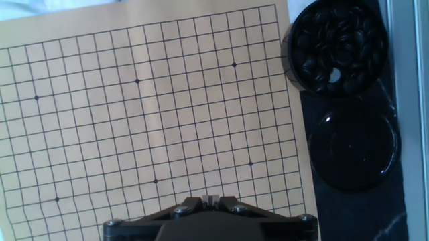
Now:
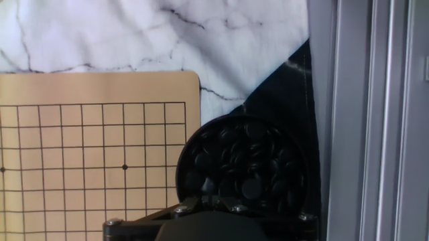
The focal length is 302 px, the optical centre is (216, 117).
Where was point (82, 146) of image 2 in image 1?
[198, 52]
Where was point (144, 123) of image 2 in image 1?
[244, 26]
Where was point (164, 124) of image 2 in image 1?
[260, 25]
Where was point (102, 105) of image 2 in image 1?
[210, 16]
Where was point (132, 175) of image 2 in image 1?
[240, 70]
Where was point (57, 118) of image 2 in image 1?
[176, 32]
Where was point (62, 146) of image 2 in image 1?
[183, 55]
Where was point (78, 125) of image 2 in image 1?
[193, 36]
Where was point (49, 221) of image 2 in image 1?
[181, 116]
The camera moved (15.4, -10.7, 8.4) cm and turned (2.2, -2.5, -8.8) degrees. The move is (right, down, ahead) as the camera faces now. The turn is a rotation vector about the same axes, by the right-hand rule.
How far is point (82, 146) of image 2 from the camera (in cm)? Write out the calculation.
In image 1: (198, 52)
Lens distortion: small
With the camera's turn undone = (198, 52) rotated by (-2.2, 2.5, 8.8) degrees = (220, 63)
Disparity in x = 220 − 82 = 138 px
Pixels from centre = 220 − 216 = 4 px
Depth = (focal length × move right − pixels from centre × move ahead) / disparity = (302 × 15.4 − 4 × 8.4) / 138 = (4650.8 − 33.6) / 138 = 4617.2 / 138 = 33.5 cm
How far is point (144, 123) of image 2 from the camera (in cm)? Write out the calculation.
In image 1: (244, 26)
Lens distortion: small
With the camera's turn undone = (244, 26) rotated by (-2.2, 2.5, 8.8) degrees = (270, 44)
Disparity in x = 270 − 144 = 126 px
Pixels from centre = 270 − 216 = 54 px
Depth = (focal length × move right − pixels from centre × move ahead) / disparity = (302 × 15.4 − 54 × 8.4) / 126 = (4650.8 − 453.6) / 126 = 4197.2 / 126 = 33.3 cm
